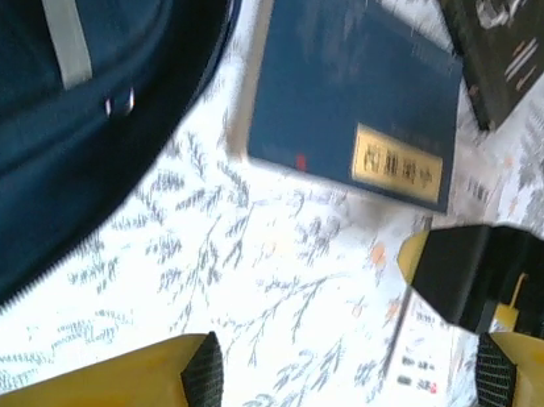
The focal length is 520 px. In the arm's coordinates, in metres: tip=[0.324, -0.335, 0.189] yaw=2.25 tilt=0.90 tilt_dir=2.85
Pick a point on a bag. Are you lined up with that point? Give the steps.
Bag: pixel (46, 50)
Where the gripper would land if it went straight down: (58, 258)
Error right in the image ≈ -0.025 m
Error up in the image ≈ 0.068 m
Image right, in the arm's axes = (cos(yaw), sin(yaw)) = (cos(2.25), sin(2.25)) = (-0.628, 0.778)
Image up, in the arm's axes = (-sin(yaw), cos(yaw)) = (-0.778, -0.628)
Move = error right × image right + error up × image up = -0.025 × (-0.628, 0.778) + 0.068 × (-0.778, -0.628) = (-0.037, -0.062) m
Goal = tip + move = (0.324, -0.335) + (-0.037, -0.062) = (0.287, -0.397) m
Distance to move = √((-0.037)² + (-0.062)²) = 0.072 m
Lined up (within 0.02 m)? 0.072 ≥ 0.02, so no
